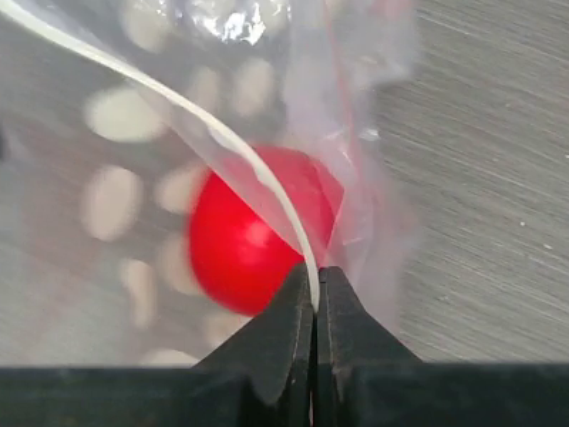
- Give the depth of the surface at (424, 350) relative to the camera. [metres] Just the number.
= 0.342
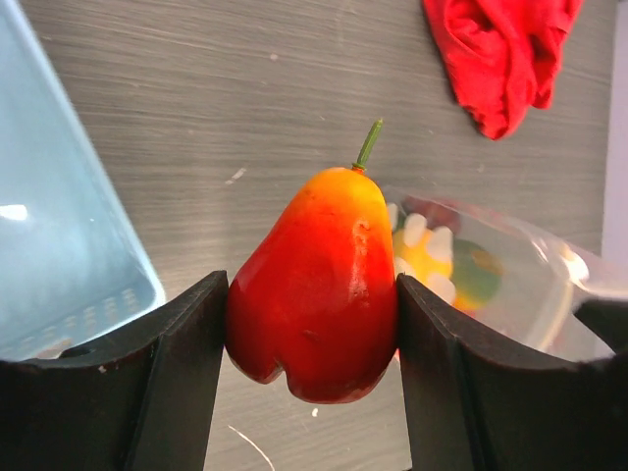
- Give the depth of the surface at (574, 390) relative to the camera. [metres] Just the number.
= 0.047
